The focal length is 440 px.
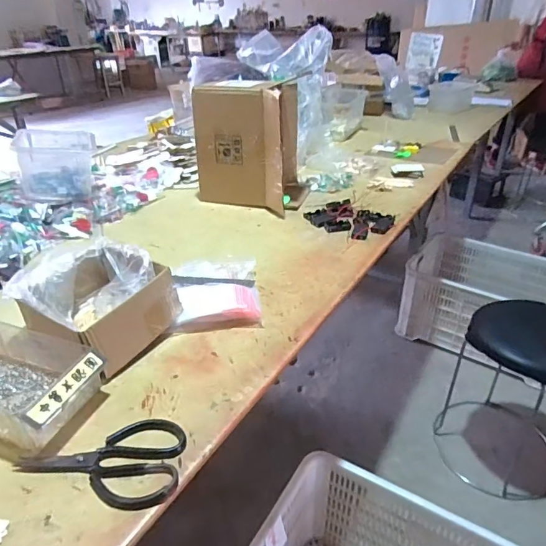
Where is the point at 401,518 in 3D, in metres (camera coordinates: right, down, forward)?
(0.276, 0.526, 0.940)

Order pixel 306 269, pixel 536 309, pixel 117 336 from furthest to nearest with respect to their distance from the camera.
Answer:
pixel 536 309, pixel 306 269, pixel 117 336

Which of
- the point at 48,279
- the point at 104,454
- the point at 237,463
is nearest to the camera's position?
the point at 104,454

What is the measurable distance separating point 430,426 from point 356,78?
65.61 inches

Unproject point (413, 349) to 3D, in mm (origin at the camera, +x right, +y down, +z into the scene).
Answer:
(563, 307, 1751)

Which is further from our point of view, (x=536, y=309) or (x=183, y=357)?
(x=536, y=309)

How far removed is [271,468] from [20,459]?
0.963 metres

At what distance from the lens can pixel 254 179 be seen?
1137mm

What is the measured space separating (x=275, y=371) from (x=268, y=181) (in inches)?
24.38

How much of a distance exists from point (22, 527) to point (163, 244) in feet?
2.063

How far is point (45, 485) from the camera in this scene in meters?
0.483

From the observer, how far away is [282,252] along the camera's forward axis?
37.07 inches

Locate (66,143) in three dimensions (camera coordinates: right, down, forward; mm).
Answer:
(-549, -345, 1166)

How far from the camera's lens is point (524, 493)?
47.96 inches

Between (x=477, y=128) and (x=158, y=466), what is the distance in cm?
201.7

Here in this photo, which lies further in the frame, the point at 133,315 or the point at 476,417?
the point at 476,417

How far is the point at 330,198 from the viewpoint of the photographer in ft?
3.866

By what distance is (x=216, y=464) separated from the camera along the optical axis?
1.263 meters

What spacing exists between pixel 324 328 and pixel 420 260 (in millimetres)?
520

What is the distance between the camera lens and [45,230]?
3.311ft

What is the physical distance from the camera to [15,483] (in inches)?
19.13

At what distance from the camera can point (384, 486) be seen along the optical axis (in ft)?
3.058
